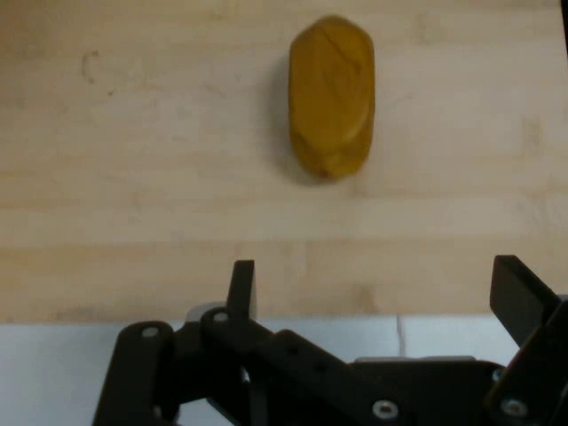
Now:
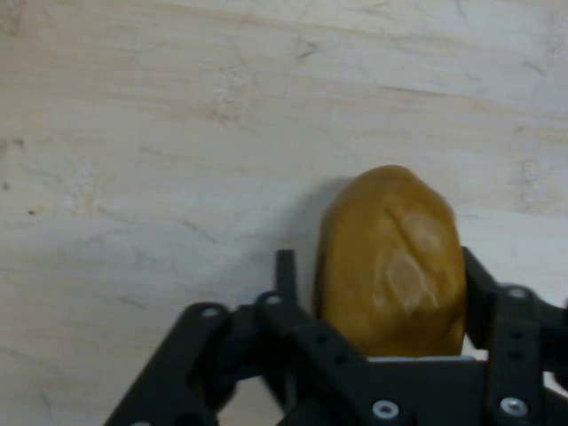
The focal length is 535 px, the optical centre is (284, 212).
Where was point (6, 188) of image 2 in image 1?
[92, 82]
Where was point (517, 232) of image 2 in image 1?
[419, 60]
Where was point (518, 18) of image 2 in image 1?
out of view
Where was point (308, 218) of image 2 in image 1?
[282, 72]
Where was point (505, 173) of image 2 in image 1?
[407, 24]
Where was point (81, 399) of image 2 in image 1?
[159, 195]
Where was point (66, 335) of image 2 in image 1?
[143, 160]
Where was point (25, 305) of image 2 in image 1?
[116, 147]
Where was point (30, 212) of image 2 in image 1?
[109, 93]
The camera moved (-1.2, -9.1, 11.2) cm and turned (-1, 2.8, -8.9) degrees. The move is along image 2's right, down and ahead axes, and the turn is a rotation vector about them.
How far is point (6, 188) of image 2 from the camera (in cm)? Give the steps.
Match in image 1: (92, 82)
Lens distortion: small
With the camera's turn undone = (92, 82) rotated by (1, -2.8, 8.9) degrees = (85, 39)
Disparity in y = 39 - 188 = -149 px
Pixels from centre = 39 - 212 = -173 px
Depth = (focal length · move down - pixels from centre · move ahead) / disparity = (535 · (-9.1) - (-173) · 11.2) / (-149) = (-4868.5 - (-1937.6)) / (-149) = -2930.9 / (-149) = 19.7 cm
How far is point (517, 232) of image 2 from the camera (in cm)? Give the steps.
Match in image 1: (419, 60)
Lens distortion: small
With the camera's turn undone = (419, 60) rotated by (1, -2.8, 8.9) degrees = (415, 72)
Disparity in y = 72 - 232 = -160 px
Pixels from centre = 72 - 212 = -140 px
Depth = (focal length · move down - pixels from centre · move ahead) / disparity = (535 · (-9.1) - (-140) · 11.2) / (-160) = (-4868.5 - (-1568)) / (-160) = -3300.5 / (-160) = 20.6 cm
